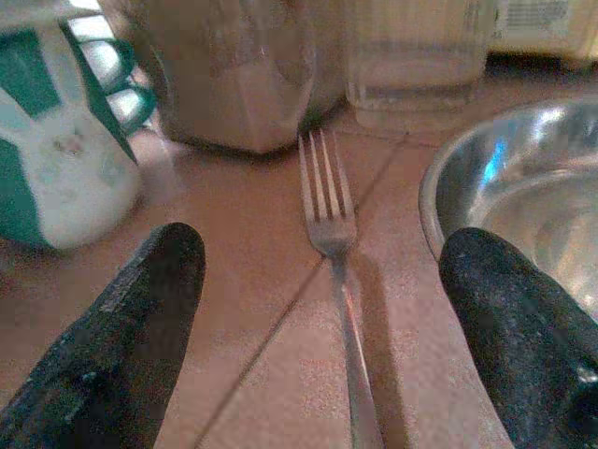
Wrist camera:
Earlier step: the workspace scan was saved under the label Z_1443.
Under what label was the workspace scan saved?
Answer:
Z_1443
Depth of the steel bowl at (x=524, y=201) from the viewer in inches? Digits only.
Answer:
6.4
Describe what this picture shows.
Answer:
A metal fork lies on a tiled surface between two dark gripper fingers, with a shiny metal bowl on the right, a green and white mug on the left and other containers behind.
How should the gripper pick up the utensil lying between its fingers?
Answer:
Close the fingers gently around its thin handle and lift it straight up.
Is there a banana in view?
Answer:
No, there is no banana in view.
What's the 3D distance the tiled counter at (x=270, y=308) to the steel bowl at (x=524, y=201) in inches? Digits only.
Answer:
4.7
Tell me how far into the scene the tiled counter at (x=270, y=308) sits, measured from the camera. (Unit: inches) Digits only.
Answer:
6.1
